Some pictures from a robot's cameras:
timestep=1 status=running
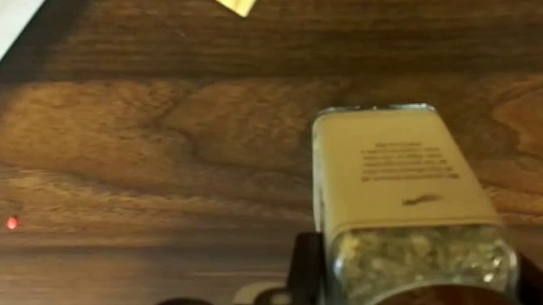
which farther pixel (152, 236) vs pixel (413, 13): pixel (152, 236)
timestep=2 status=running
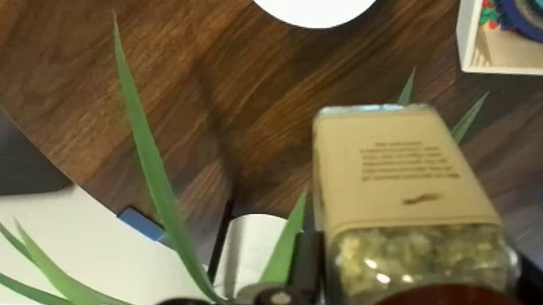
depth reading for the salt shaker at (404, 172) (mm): 154
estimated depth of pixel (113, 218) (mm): 1280
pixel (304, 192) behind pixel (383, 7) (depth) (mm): 123
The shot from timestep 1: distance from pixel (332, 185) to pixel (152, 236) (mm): 97
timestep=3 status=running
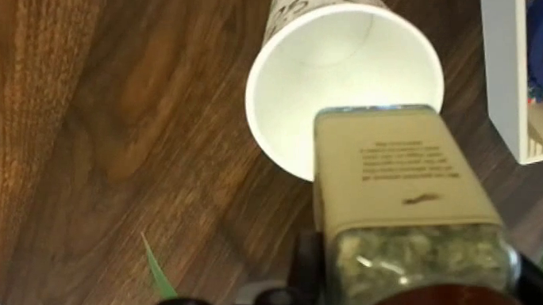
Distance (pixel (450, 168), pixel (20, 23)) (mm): 290
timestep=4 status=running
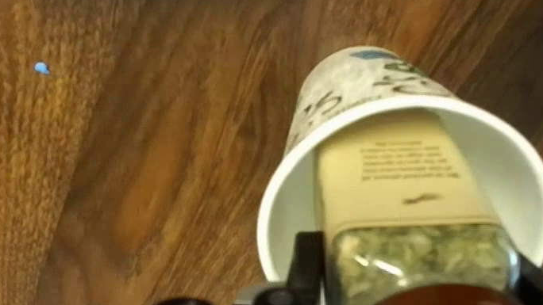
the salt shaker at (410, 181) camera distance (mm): 163
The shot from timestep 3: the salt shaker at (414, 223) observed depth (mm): 132
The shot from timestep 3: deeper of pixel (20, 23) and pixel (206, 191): pixel (206, 191)
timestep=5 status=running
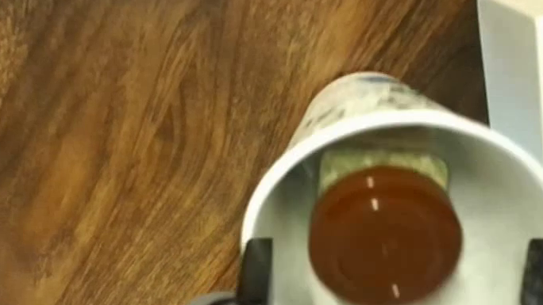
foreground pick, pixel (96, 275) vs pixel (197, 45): pixel (197, 45)
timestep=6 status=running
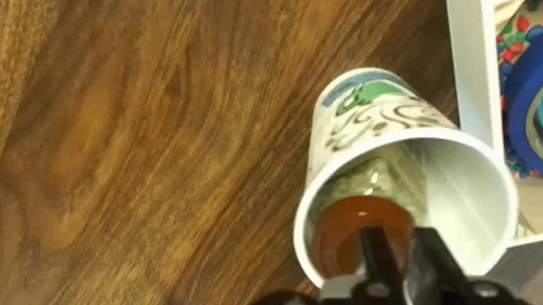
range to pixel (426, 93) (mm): 325
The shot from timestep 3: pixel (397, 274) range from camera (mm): 129
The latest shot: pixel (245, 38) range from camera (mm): 310
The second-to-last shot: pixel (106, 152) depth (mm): 277
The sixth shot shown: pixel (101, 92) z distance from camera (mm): 321
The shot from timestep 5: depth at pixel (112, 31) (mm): 255
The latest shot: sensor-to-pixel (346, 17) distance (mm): 306
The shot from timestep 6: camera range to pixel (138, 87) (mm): 321
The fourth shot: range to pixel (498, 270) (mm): 136
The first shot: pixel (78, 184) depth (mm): 218
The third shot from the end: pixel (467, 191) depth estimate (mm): 156
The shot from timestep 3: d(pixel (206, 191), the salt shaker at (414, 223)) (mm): 302
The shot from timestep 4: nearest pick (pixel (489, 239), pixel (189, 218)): pixel (489, 239)
